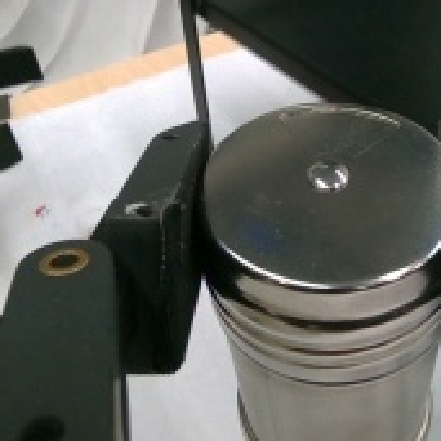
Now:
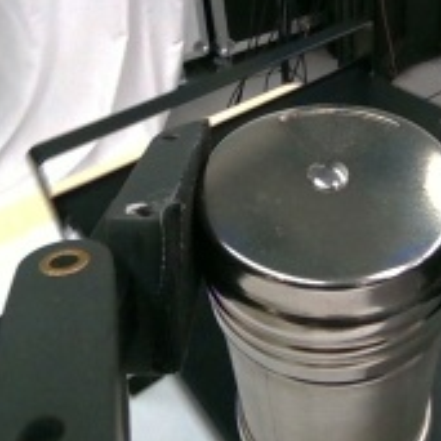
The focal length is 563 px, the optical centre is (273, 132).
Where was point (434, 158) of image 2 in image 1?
on the gripper
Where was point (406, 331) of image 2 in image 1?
on the gripper
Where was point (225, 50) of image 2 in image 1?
hidden
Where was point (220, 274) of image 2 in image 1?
on the gripper
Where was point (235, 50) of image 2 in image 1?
hidden
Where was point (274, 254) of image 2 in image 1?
on the gripper
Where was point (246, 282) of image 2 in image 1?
on the gripper
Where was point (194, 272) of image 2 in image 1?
on the gripper
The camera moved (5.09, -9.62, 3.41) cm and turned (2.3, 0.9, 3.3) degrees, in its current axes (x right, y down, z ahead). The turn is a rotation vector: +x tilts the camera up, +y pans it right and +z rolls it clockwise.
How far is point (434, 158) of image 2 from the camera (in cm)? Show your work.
Same point in image 1: it moves with the camera, so can't triangulate
Depth ≈ 8.1 cm
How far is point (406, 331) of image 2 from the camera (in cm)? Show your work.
Same point in image 1: it moves with the camera, so can't triangulate
Depth ≈ 6.9 cm
